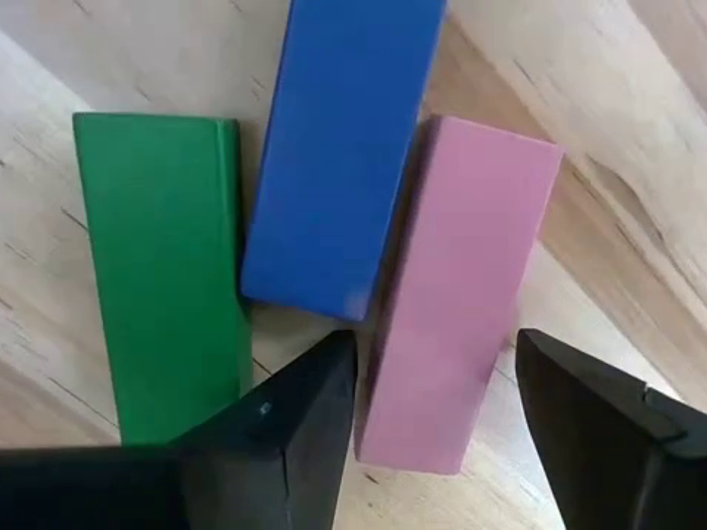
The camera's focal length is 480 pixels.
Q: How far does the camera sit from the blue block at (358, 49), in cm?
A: I'd say 7.5 centimeters.
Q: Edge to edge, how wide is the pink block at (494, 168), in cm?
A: About 2.3 centimeters across.
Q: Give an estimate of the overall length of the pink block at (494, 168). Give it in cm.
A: It's about 6.9 centimeters long.
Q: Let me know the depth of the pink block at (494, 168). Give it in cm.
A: Close to 8.4 centimeters.
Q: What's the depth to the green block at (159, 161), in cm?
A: It's about 7.6 centimeters away.
